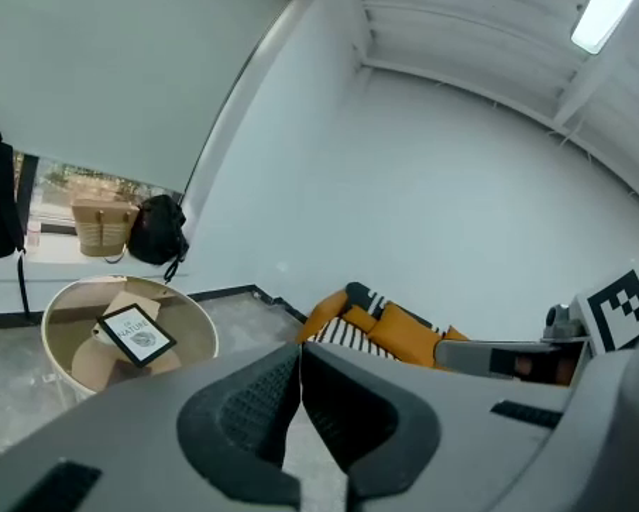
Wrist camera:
the spot at pixel [487, 227] observed depth (meters): 1.64
measured depth of the spot at pixel [284, 267] (meters): 2.23
the spot at pixel [342, 129] depth from viewpoint (meters): 2.03
the spot at pixel [234, 52] distance to camera (meters): 1.02
